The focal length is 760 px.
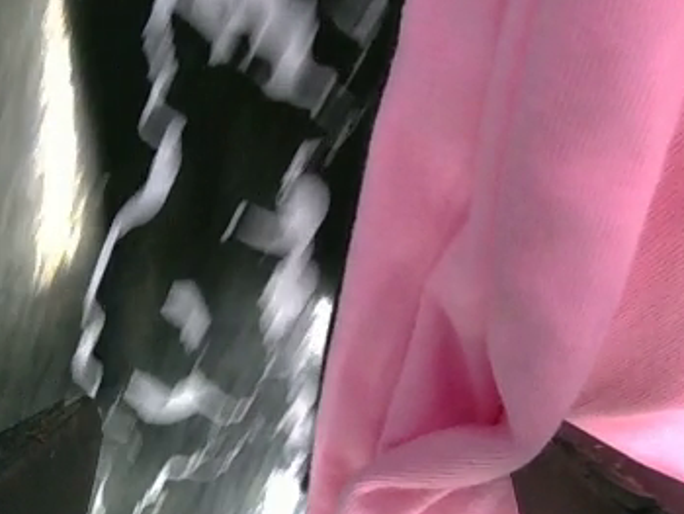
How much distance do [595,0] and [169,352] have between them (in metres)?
0.096

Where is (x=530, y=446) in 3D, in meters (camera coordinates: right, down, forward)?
(0.029, 0.029, 0.117)

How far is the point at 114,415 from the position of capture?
0.506 ft

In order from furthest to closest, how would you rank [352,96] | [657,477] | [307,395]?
[307,395] → [352,96] → [657,477]

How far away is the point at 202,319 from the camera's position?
0.144m

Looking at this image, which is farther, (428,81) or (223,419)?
(223,419)

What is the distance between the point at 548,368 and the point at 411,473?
0.099 feet

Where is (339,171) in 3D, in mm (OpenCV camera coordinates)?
(-1, -14, 132)

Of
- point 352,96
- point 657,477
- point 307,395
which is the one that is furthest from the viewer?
point 307,395

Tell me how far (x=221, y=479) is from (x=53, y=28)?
0.097m

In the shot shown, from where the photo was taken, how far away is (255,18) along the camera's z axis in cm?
12.0

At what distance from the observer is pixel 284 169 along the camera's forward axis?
131 mm

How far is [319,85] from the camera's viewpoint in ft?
0.410

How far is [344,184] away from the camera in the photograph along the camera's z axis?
0.436ft

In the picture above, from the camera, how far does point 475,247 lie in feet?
0.380

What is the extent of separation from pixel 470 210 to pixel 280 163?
3.4 centimetres

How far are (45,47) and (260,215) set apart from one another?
44 millimetres

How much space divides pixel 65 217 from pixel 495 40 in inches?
3.07

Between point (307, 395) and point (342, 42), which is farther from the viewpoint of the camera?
point (307, 395)

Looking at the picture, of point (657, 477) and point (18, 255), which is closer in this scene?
point (657, 477)

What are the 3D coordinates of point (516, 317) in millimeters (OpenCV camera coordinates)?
(25, 9, 112)

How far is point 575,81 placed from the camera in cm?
10.1

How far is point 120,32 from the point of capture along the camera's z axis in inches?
4.73
